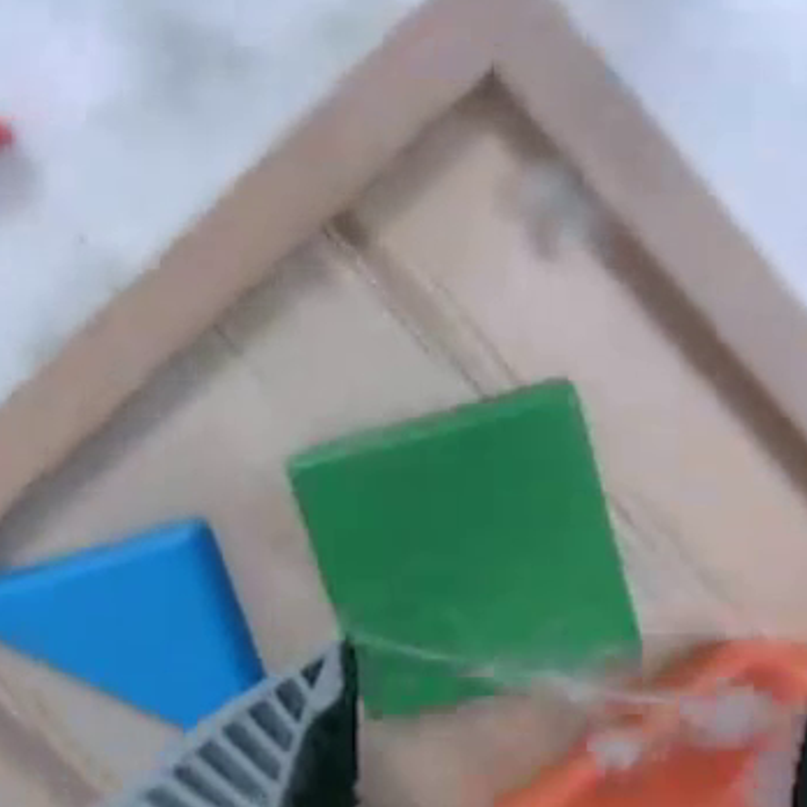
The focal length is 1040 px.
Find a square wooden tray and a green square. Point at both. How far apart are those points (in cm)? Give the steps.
Square wooden tray: at (699, 286), depth ≈ 12.7 cm
Green square: at (467, 536), depth ≈ 13.3 cm
Difference in the image plane ≈ 4.1 cm
Depth difference = 13.3 − 12.7 = 0.6 cm
Total distance = √(difference in the image plane² + depth difference²) = √(4.1² + 0.6²) = 4.1 cm
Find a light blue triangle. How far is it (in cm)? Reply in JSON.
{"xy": [119, 620], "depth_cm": 13.7}
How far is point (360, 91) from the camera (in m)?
0.121
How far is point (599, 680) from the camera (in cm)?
13.8
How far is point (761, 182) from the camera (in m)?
0.125
